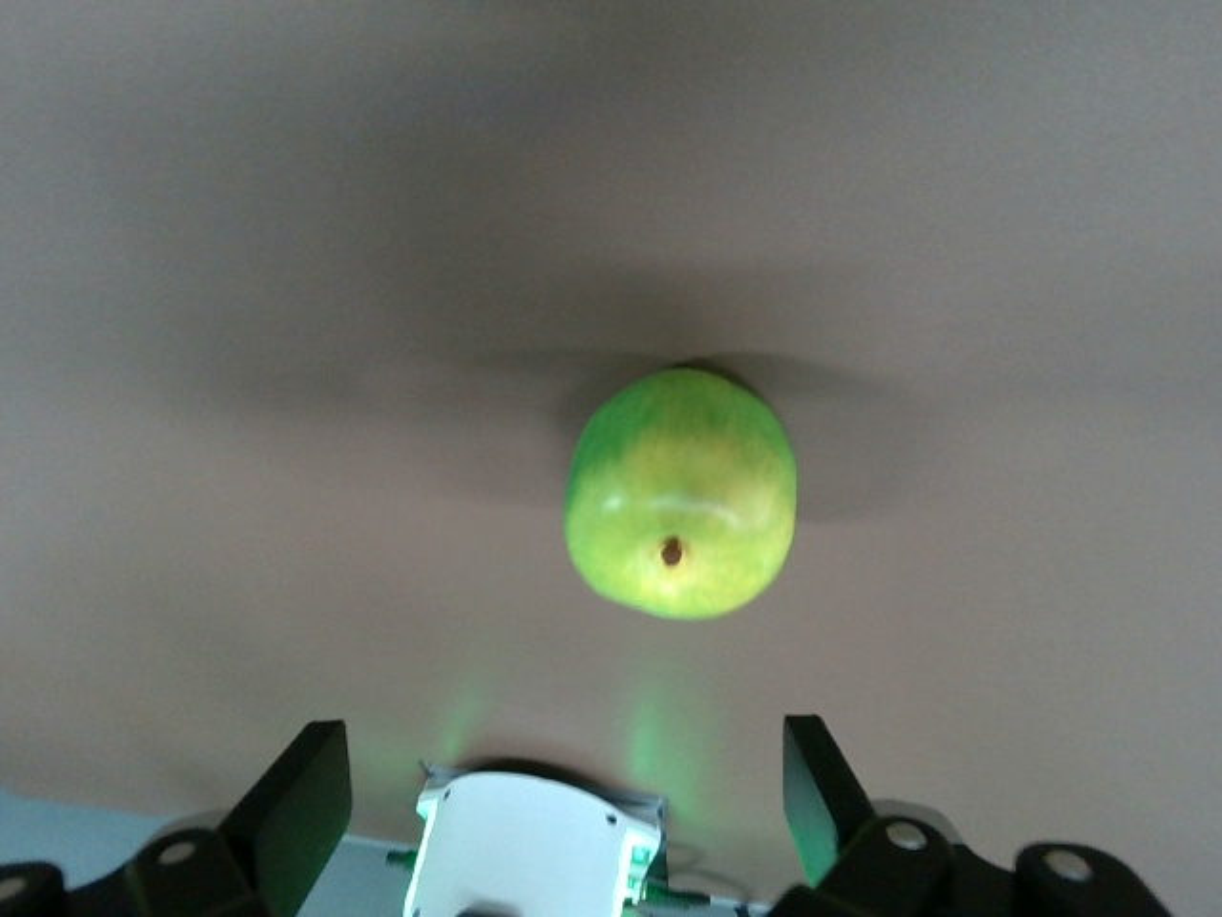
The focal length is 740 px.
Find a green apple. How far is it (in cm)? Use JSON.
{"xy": [680, 505], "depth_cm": 22.4}
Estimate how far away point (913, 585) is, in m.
0.32
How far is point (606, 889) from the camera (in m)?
0.49
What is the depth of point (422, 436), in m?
0.31
